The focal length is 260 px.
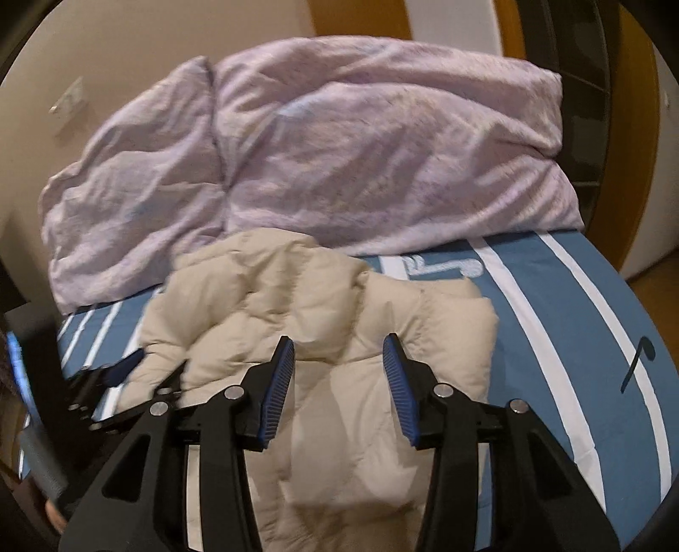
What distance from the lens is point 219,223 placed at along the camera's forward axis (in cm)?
38.1

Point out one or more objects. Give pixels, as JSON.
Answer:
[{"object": "jacket", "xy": [331, 403]}, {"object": "blue sheet", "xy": [572, 339]}]

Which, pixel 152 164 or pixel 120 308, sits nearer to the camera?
pixel 152 164

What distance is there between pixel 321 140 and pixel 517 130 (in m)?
0.263

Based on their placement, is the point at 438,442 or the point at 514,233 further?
the point at 514,233

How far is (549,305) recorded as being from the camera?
0.225 m

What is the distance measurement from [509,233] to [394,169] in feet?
0.672

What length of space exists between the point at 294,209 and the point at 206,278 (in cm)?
18.1

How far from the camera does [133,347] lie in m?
0.293

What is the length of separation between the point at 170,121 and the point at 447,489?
0.478 m

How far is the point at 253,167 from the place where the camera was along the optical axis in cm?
32.0

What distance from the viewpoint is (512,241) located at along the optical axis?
1.041 feet

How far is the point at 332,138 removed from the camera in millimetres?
273

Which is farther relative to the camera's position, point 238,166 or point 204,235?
point 204,235

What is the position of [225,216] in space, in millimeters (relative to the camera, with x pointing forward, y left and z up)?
(380, 178, 93)

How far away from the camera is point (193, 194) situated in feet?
1.152

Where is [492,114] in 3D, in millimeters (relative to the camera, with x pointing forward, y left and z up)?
(237, -189, 199)

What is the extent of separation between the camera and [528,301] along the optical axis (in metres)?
0.237
